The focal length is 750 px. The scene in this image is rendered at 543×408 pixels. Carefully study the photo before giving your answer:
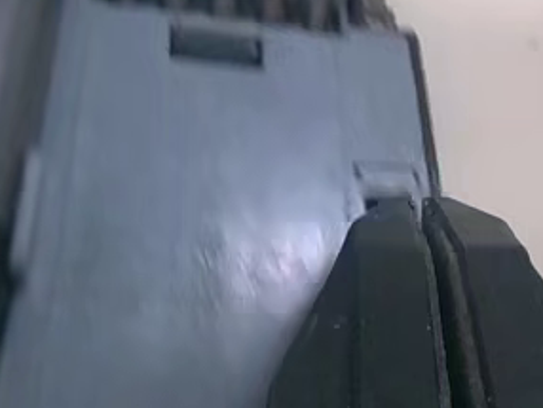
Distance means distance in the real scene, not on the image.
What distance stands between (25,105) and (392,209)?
0.159 feet

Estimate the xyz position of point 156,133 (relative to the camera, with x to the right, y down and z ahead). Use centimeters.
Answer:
(-1.6, -1.0, 10.5)

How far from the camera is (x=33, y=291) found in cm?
9.0

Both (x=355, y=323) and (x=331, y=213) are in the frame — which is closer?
(x=355, y=323)

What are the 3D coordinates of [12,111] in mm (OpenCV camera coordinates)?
(-32, -12, 95)

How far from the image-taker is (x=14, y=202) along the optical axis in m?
0.091

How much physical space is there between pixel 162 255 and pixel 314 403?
0.038 metres

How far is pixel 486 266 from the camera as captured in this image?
73 millimetres

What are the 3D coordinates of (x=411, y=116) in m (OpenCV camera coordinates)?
(0.022, -0.014, 0.118)

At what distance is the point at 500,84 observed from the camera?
147mm

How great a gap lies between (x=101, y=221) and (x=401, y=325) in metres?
0.045

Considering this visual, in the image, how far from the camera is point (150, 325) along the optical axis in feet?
0.297

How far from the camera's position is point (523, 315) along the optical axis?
6.7cm

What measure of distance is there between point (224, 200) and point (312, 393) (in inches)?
1.67

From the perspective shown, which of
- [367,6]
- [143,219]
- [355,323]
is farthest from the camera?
[367,6]

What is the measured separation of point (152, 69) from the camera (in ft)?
0.363

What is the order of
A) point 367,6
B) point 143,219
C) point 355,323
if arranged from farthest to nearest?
point 367,6, point 143,219, point 355,323

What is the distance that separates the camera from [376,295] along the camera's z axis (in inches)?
2.81

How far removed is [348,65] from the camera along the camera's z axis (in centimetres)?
12.0

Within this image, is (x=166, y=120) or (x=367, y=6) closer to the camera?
(x=166, y=120)

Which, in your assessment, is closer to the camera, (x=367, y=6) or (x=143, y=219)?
(x=143, y=219)

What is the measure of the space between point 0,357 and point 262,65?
0.185 ft
